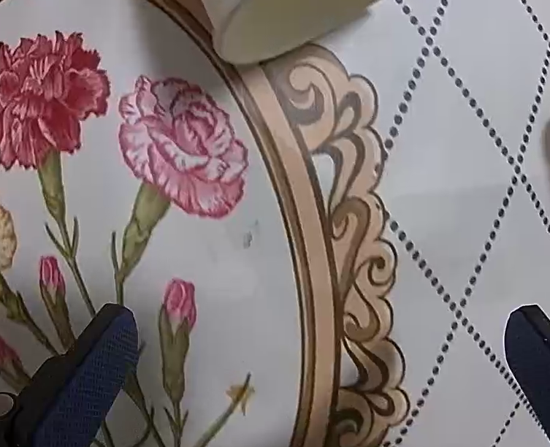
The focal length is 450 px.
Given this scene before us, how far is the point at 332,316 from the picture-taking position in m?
0.153

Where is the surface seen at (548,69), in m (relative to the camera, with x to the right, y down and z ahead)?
(0.119, -0.066, 0.162)

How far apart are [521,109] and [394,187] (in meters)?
0.069

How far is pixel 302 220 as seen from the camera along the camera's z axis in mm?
147

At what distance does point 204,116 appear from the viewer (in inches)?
5.40

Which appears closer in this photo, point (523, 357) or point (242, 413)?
point (523, 357)

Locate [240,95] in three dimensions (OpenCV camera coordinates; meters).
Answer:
(-0.011, -0.040, 0.138)

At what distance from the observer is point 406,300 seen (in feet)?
0.518

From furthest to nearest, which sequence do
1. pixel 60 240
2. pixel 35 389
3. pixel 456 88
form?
1. pixel 456 88
2. pixel 60 240
3. pixel 35 389

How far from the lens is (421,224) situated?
15.6 cm

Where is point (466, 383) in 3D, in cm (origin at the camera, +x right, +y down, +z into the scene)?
(7.8, 6.9, 16.8)

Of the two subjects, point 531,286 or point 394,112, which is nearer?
point 394,112

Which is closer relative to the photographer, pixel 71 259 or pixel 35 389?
pixel 35 389

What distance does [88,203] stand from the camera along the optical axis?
5.24 inches

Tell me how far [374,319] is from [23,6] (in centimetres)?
16.4

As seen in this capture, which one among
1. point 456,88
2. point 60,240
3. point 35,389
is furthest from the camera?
point 456,88

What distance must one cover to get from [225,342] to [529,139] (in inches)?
5.63

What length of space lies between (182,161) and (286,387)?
85mm

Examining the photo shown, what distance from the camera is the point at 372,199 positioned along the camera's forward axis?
0.151 m

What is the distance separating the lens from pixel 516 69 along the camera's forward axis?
158 mm

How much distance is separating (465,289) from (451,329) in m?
0.017

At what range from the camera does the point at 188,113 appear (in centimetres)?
13.6

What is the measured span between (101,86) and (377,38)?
3.75 inches
